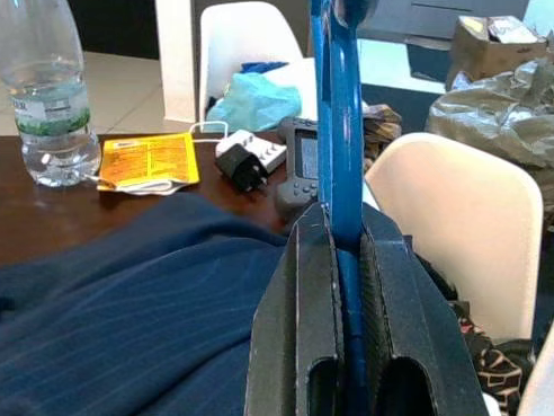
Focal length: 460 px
Input: how wide the white chair is? No need to be exact. Reply in plain English.
Output: It's about 27 centimetres across.
